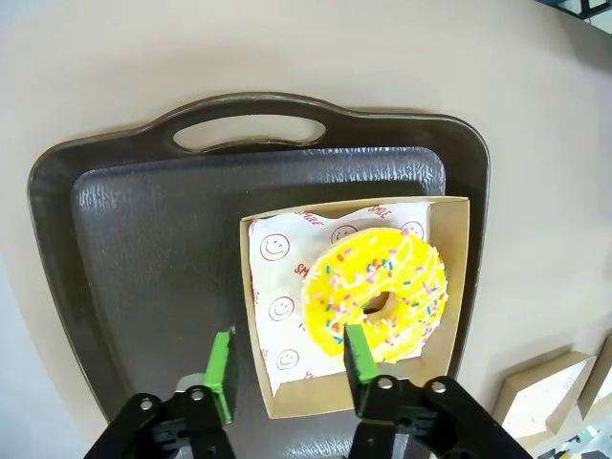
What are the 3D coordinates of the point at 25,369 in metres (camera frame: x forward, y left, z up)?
(0.235, 0.260, -0.126)

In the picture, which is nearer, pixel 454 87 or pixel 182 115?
pixel 182 115

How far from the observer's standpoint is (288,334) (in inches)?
9.18

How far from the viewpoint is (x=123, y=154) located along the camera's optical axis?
188mm

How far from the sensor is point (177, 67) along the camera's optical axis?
7.21 inches

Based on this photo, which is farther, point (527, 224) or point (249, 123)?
point (527, 224)

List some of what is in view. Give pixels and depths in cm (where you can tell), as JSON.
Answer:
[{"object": "shallow paper-lined brown cardboard box", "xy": [453, 277], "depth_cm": 20.9}, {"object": "yellow-iced ring donut", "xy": [375, 297]}]

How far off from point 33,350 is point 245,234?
0.759 ft

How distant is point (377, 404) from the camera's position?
88 millimetres

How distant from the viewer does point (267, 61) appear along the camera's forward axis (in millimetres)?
189

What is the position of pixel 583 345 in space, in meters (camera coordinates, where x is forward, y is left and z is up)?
(0.309, -0.351, -0.135)

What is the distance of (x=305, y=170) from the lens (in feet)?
0.689

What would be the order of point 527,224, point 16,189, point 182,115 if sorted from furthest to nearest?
point 527,224 > point 16,189 > point 182,115

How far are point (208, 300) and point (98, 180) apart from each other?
111mm

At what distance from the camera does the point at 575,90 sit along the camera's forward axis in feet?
0.694

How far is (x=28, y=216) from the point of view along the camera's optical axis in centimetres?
19.7

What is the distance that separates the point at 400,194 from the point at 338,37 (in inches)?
4.26

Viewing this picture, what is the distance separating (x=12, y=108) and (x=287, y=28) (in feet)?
0.653
